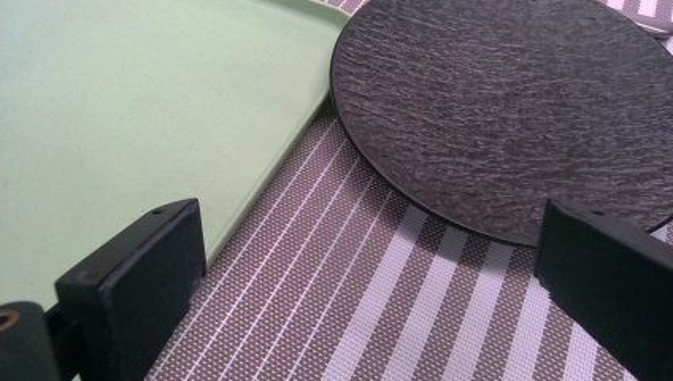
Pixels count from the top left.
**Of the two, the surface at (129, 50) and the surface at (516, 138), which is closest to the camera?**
the surface at (516, 138)

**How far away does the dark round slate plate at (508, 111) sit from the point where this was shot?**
20.7cm

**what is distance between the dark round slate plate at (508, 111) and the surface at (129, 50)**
25.7cm

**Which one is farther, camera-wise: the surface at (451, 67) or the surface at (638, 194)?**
the surface at (451, 67)

